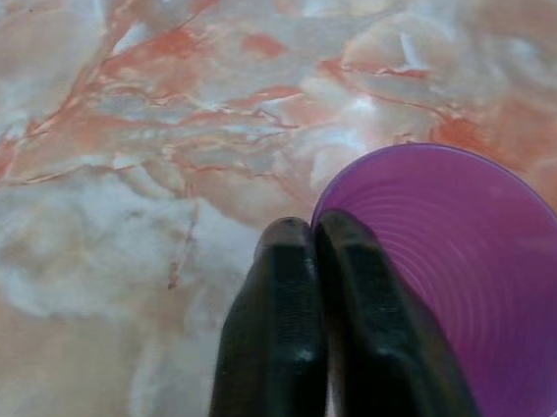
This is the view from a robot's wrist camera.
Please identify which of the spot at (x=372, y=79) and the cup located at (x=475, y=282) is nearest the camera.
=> The cup located at (x=475, y=282).
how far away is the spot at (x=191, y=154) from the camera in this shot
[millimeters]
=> Looks like 210 mm.
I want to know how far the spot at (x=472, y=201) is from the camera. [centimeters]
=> Roughly 12.8 cm.
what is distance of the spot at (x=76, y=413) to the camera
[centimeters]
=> Maybe 15.7 cm.
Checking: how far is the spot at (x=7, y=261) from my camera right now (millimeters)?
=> I'd estimate 183 mm.
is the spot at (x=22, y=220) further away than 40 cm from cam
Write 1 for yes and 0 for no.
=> 0
